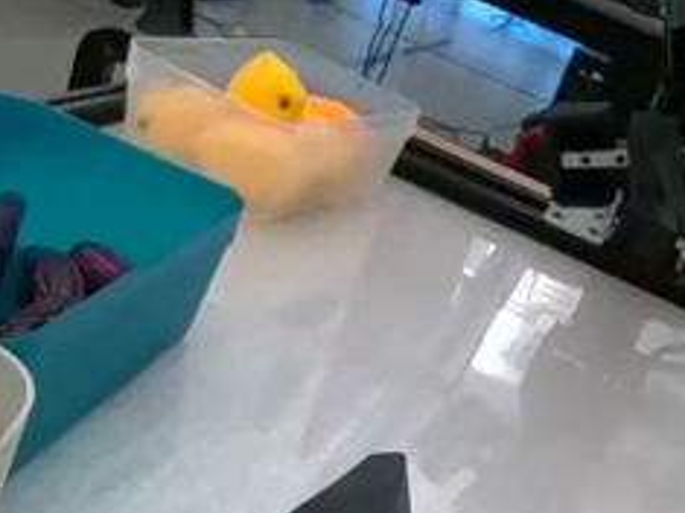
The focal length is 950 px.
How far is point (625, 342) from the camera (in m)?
0.618
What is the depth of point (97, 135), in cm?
42.4
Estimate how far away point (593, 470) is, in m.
0.456
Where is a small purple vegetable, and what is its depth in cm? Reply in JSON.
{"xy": [51, 275], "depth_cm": 39.4}
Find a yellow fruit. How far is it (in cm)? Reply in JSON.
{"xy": [266, 85], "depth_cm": 58.6}
